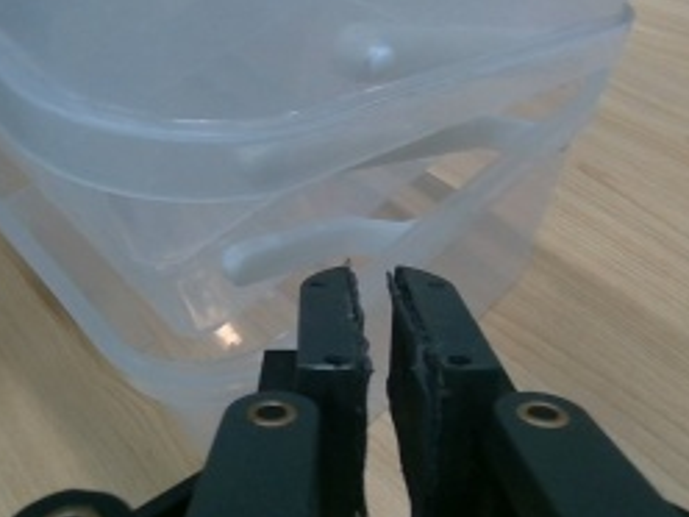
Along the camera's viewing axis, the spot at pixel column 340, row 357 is 0.08 m out.
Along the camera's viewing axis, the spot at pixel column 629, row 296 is 0.26 m out.
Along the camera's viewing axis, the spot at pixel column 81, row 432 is 0.23 m out.
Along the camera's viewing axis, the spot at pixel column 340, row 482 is 0.08 m out.
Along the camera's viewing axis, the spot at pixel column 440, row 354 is 0.08 m out.
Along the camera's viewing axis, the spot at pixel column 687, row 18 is 0.39 m out.
